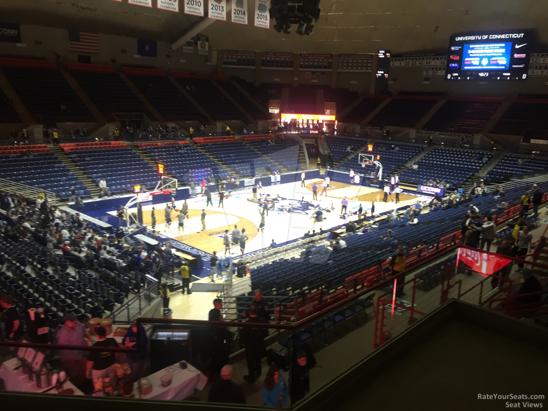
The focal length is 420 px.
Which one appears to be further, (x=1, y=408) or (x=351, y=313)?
(x=351, y=313)

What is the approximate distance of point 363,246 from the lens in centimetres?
1479

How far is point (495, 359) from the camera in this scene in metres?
5.03

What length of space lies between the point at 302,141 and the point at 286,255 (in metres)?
24.3

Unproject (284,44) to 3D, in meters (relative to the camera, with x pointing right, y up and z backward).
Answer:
(0.99, 15.77, -41.00)

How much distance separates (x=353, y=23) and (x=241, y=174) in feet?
52.7

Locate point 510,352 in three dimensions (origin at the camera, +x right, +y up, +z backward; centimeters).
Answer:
(293, -182, -520)

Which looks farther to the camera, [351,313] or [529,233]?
[529,233]

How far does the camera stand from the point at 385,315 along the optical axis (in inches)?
249

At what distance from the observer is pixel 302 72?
46.7 m

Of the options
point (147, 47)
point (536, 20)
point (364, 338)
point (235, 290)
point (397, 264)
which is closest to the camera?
point (364, 338)

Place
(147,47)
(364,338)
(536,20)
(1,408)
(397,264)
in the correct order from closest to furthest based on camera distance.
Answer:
1. (1,408)
2. (364,338)
3. (397,264)
4. (536,20)
5. (147,47)

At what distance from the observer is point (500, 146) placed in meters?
33.9

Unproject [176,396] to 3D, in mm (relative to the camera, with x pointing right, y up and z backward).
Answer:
(-1075, -2111, -4641)

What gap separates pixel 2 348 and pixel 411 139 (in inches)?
1452

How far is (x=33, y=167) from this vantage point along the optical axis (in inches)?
964

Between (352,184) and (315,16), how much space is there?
67.1 feet

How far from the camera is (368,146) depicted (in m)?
38.5

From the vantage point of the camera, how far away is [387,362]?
15.9 ft

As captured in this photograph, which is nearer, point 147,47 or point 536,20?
point 536,20

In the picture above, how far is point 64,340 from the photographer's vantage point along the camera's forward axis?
6.24 m

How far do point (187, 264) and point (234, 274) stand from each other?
6.80ft

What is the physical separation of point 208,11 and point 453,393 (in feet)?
79.9
